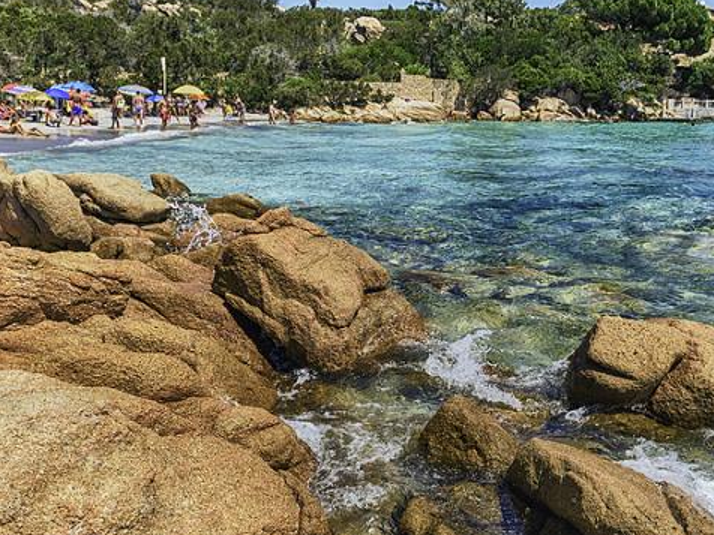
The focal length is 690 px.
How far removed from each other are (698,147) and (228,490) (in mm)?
47090

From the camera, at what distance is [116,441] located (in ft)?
14.3

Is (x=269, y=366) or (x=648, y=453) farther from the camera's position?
(x=269, y=366)

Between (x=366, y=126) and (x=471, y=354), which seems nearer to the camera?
(x=471, y=354)

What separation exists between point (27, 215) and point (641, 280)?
381 inches

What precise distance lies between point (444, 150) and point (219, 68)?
4517cm

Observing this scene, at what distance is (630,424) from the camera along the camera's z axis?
6.59 m

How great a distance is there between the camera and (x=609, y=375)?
677 cm

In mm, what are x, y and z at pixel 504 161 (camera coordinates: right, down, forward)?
(7529, -5432, 34305)

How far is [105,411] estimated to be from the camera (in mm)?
4562

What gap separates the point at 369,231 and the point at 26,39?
6461 cm

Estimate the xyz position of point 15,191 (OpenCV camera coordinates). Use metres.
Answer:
(-4.56, -1.04, 10.04)

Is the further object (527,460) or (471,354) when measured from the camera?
(471,354)

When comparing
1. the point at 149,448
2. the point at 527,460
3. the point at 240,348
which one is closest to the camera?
the point at 149,448

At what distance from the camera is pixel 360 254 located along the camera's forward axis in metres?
9.93

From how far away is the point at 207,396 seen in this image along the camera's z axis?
20.6ft

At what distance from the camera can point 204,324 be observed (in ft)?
26.5

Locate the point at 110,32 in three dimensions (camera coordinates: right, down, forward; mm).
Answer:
(-25075, -24320, 75012)

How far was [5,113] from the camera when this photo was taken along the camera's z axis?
4241cm

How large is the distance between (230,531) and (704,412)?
15.5ft

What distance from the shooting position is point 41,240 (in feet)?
32.9

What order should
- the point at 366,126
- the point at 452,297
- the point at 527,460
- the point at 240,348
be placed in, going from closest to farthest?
the point at 527,460
the point at 240,348
the point at 452,297
the point at 366,126

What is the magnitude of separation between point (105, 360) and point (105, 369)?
91 millimetres
